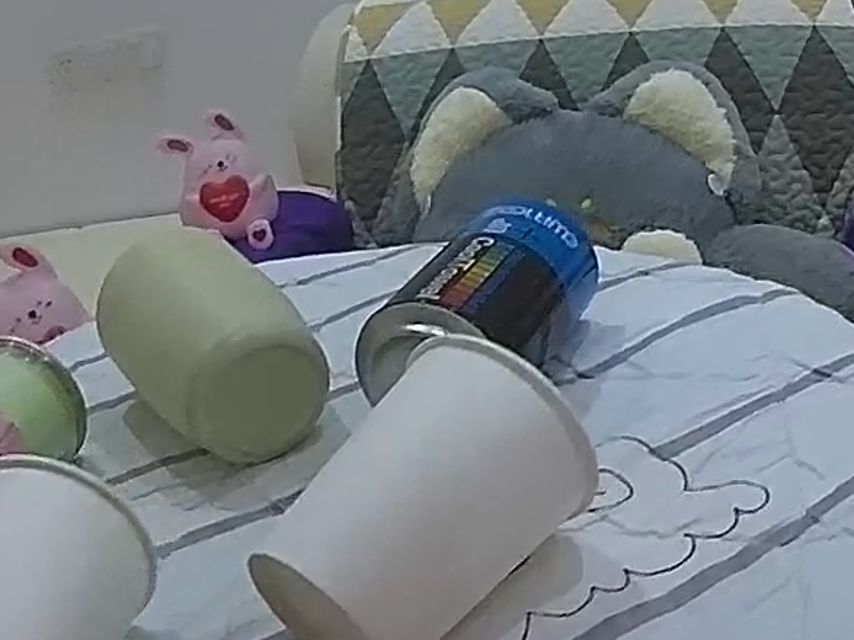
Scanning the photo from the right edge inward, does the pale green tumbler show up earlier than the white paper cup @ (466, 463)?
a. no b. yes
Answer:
a. no
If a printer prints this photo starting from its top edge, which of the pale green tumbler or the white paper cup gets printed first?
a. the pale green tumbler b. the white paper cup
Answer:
a. the pale green tumbler
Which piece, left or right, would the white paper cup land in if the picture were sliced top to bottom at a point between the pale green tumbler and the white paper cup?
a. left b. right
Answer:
b. right
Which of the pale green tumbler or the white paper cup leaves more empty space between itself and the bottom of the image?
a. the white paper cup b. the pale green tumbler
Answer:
b. the pale green tumbler
